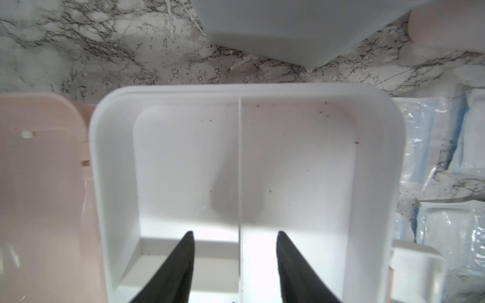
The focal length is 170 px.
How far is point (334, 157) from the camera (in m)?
0.111
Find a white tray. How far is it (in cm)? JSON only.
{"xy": [236, 162], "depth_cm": 11.5}
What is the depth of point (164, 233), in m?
0.124
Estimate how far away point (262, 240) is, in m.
0.120
